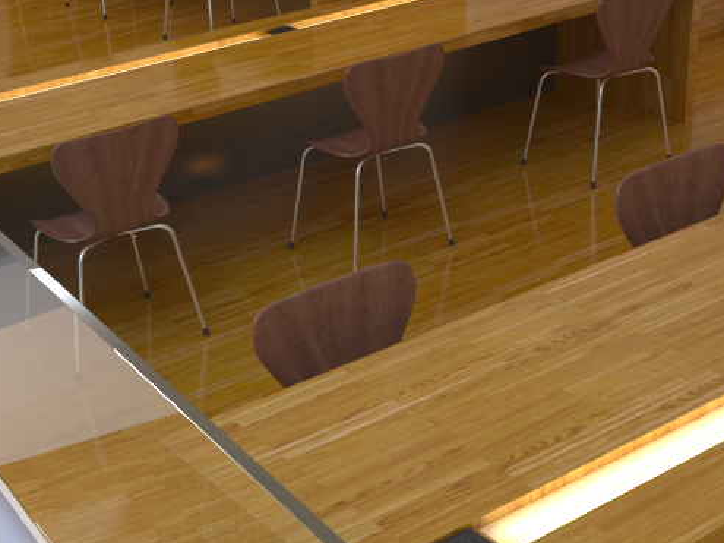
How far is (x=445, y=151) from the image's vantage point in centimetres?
527

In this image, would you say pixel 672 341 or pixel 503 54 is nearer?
pixel 672 341

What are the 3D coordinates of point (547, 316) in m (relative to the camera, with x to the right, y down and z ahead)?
(0.36, 0.09, 2.54)

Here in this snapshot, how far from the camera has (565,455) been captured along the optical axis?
6.86 ft

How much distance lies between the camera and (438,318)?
12.8 feet

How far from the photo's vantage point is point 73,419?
246 centimetres

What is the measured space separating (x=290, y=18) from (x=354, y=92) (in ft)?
3.43

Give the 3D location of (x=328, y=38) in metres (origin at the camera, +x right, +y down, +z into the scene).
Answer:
(-0.12, -0.81, 4.58)

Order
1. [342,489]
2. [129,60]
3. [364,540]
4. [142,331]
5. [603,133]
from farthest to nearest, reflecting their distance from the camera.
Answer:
1. [603,133]
2. [129,60]
3. [142,331]
4. [342,489]
5. [364,540]

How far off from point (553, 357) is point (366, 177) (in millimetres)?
2719

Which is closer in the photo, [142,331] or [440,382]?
[440,382]

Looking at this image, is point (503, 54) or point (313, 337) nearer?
point (313, 337)

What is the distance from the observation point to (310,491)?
2024 millimetres

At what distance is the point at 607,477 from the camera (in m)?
2.07

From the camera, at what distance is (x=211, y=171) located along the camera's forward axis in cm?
494

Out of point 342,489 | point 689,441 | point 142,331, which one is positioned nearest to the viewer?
point 342,489

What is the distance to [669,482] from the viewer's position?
6.60 feet

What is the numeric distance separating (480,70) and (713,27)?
5.12 feet

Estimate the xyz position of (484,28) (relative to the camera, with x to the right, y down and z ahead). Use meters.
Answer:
(0.42, -0.84, 4.59)

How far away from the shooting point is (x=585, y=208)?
4.64 m

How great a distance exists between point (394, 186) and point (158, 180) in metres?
1.48

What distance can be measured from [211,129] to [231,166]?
0.18 m

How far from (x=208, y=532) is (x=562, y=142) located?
3.59 meters
